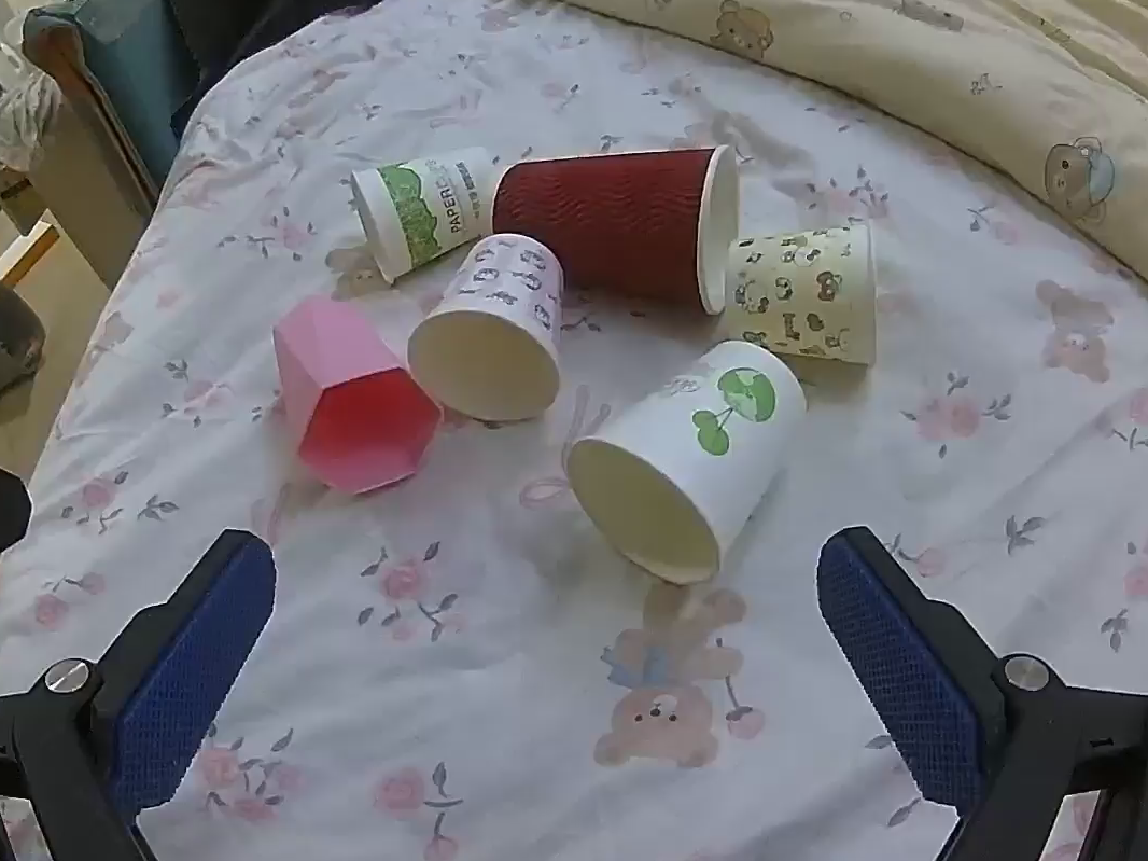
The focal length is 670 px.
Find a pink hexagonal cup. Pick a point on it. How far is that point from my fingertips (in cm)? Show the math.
Where the fingertips would meet: pixel (550, 529), depth ≈ 12.9 cm
Pink hexagonal cup: pixel (359, 419), depth ≈ 27.9 cm
Ahead = object depth - fingertip depth = 27.9 - 12.9 = 15.0 cm
Right of the fingertips ≈ -8.1 cm
Down from the fingertips ≈ -0.5 cm
Distance = √(ahead² + right² + down²) = √(15.0² + (-8.1)² + (-0.5)²) = 17.1 cm
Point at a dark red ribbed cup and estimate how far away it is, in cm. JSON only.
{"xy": [646, 224], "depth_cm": 30.6}
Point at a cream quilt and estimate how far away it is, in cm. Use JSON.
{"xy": [1053, 15], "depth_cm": 38.1}
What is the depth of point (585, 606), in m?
0.25
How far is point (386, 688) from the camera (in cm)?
23.9
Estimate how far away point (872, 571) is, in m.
0.09
